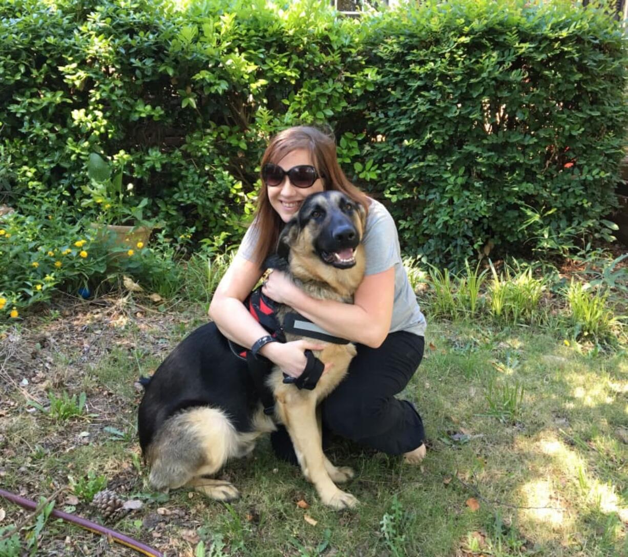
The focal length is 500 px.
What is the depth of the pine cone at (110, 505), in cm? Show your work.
Opposite edges: (98, 492), (120, 516)
Actual size ≈ 15.6 cm
Apparent size = sqrt((120 - 98)^2 + (516 - 492)^2) = 33 px
Distance = focal length * actual size / apparent size = 500 * 15.6 / 33 = 236.4 cm
